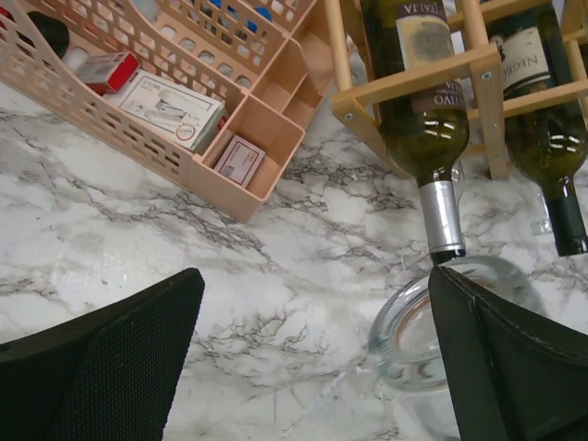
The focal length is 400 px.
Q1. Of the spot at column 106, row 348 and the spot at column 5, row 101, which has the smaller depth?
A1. The spot at column 106, row 348.

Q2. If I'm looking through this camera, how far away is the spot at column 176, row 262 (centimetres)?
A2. 40.1 cm.

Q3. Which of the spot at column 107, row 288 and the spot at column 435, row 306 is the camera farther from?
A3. The spot at column 107, row 288.

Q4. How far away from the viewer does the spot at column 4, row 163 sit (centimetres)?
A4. 38.2 cm.

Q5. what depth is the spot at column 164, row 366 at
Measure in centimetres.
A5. 11.9 cm.

